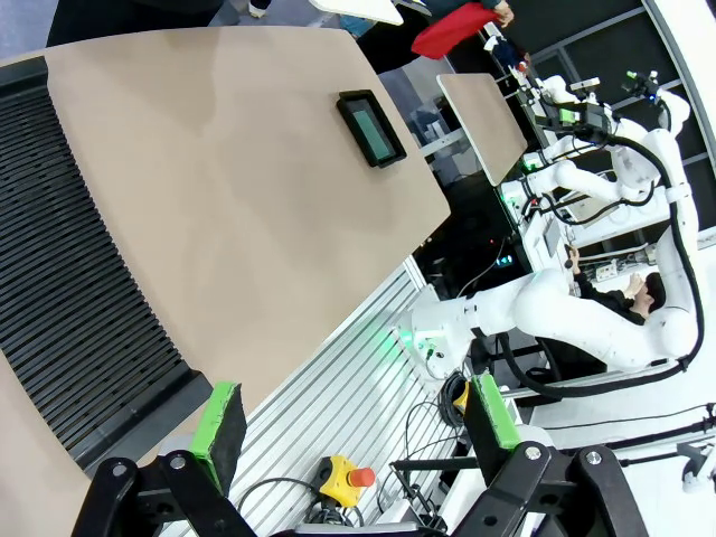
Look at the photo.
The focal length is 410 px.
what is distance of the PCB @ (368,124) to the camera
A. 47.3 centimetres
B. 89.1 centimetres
B. 89.1 centimetres
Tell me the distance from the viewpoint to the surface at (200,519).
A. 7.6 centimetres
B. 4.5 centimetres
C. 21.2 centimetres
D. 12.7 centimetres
A. 7.6 centimetres
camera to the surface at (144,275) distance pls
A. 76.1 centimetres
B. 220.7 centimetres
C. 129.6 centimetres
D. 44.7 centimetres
D. 44.7 centimetres
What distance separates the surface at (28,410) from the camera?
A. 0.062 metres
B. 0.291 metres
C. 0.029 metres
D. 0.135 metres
B. 0.291 metres
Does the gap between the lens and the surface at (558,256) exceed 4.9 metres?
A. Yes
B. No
B. No
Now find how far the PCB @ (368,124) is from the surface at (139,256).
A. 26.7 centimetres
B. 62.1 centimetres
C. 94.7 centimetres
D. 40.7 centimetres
B. 62.1 centimetres
